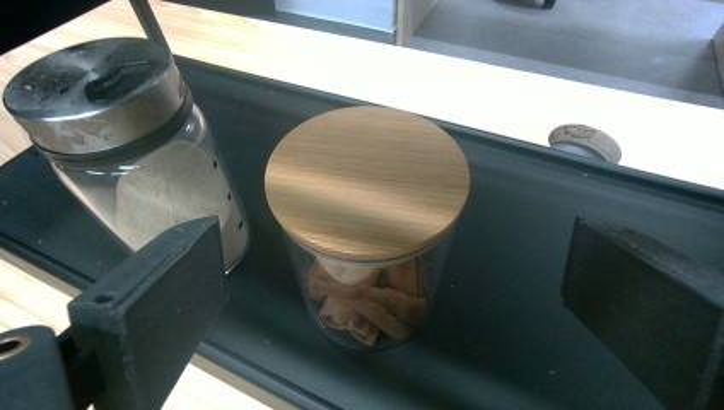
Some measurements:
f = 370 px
Query: What is the true 3D distance from the spot at (535, 229) to the small round stopper at (586, 142)?
Result: 10.4 centimeters
